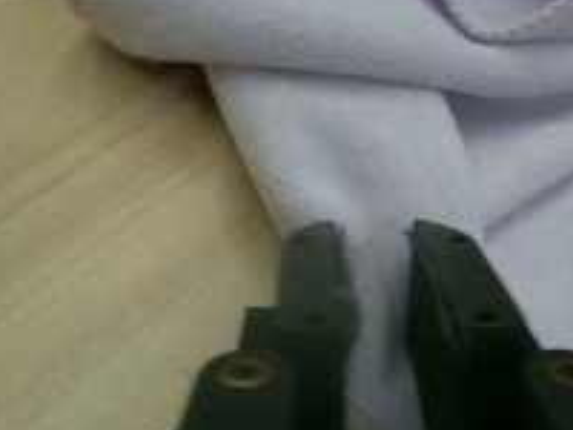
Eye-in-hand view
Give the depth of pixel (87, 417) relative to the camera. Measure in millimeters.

Roughly 101 millimeters from the viewpoint.

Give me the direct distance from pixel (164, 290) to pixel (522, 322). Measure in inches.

It's about 2.6 inches.

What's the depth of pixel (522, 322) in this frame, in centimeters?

7.2 centimeters, roughly.

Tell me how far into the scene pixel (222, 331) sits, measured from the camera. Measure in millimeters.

Roughly 114 millimeters from the viewpoint.

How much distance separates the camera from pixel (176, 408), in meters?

Approximately 0.105 meters.

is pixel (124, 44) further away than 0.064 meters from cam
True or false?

True

